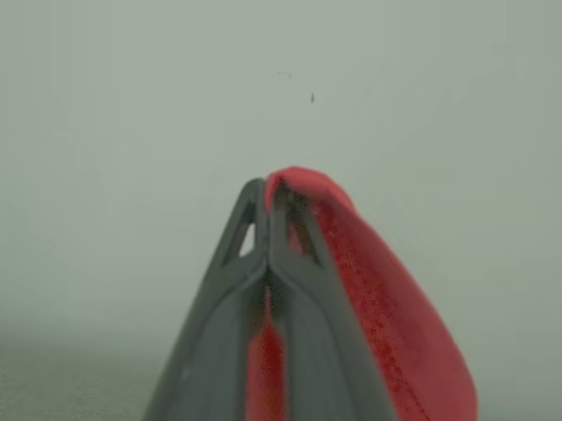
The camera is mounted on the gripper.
### Estimate depth: the surface at x=21, y=261. Use cm. No need to be exact. Leave out the unit.
54

### Estimate depth: the surface at x=173, y=290. Use cm. No need to be exact. Leave out the unit.
55

### Estimate depth: the surface at x=306, y=149. Use cm. No need to be exact. Leave out the unit.
50

### Estimate depth: the surface at x=456, y=210. Use cm. No need to be exact. Leave out the unit.
53

### Estimate depth: the surface at x=230, y=9. Use cm. No need to be exact. Leave out the unit.
46

### Estimate depth: the surface at x=368, y=204. Use cm. No need to be exact. Leave out the unit.
52

### So how far away from us is the surface at x=145, y=185 in this picture, in cm? No need to be exact. Leave out the unit.
51

### Give an estimate of the distance between the surface at x=456, y=210 and the surface at x=306, y=149. Use cm. No need to be exact. Leave out the unit.
18

